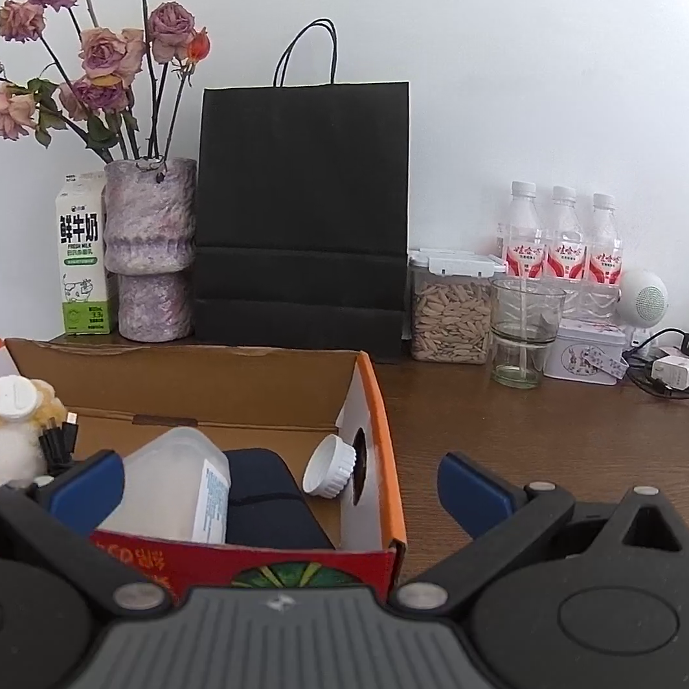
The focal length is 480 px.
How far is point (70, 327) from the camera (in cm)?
66.0
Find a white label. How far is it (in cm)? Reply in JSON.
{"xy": [210, 504], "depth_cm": 21.0}
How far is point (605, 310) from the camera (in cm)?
54.6
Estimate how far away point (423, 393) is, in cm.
47.6
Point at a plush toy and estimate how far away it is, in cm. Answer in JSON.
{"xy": [2, 436], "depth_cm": 24.4}
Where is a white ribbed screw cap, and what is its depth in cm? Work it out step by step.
Position in the image: (332, 466)
Edges: (317, 496), (344, 442)
Span in the image = √((344 − 317)² + (496 − 442)²) = 60 px
Real span ≈ 3.8 cm
Depth = focal length × real span / span in the image = 480 × 3.8 / 60 = 30.4 cm
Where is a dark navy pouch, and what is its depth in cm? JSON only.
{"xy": [269, 498], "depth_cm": 25.5}
